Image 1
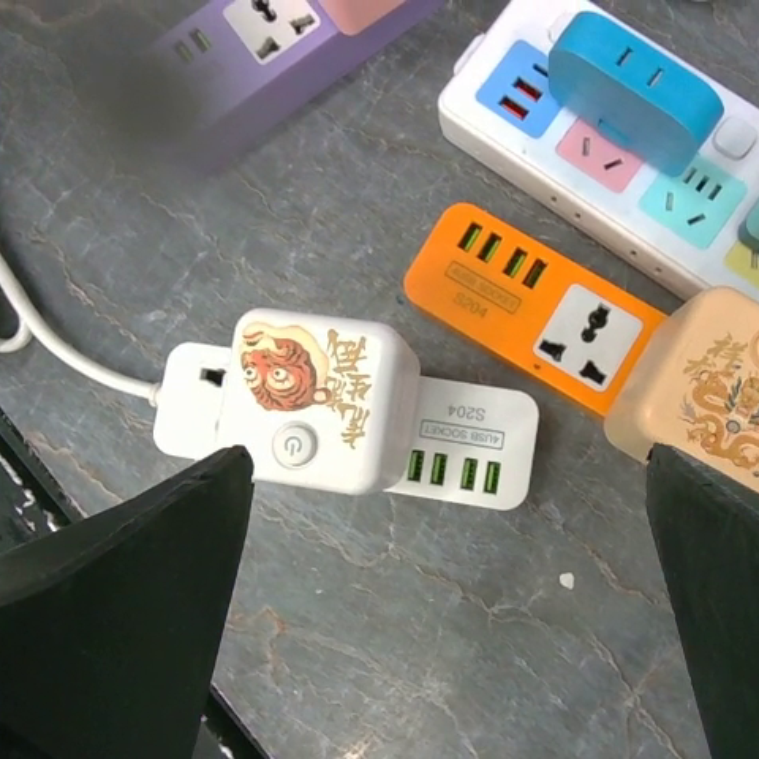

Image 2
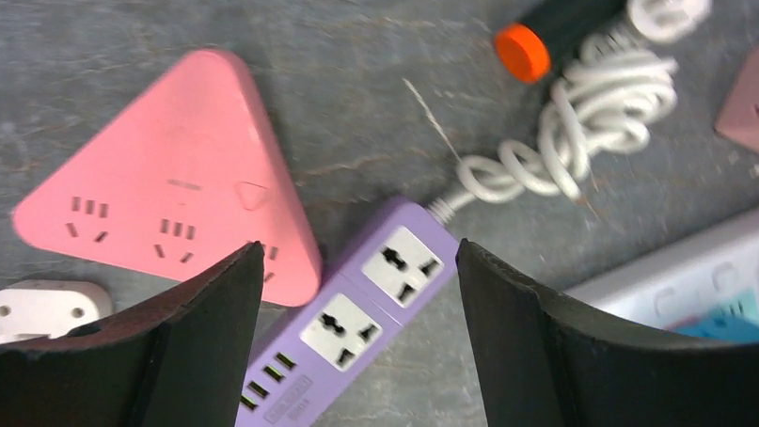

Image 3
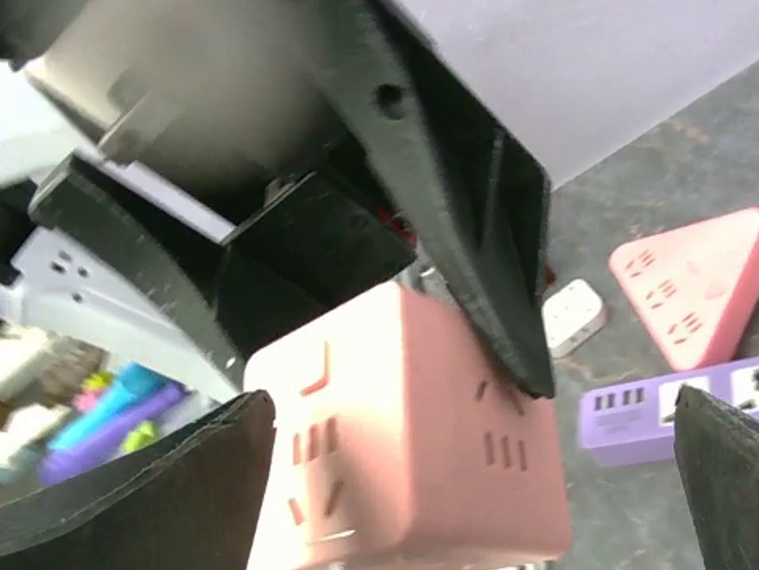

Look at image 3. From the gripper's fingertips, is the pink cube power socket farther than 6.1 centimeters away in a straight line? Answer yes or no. No.
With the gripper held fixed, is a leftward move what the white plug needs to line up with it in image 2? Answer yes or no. Yes.
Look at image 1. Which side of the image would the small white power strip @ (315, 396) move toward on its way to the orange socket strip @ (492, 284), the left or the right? Right.
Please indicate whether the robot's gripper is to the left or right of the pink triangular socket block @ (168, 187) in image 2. Right.
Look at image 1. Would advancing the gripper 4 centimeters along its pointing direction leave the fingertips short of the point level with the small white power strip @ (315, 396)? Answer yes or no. Yes.
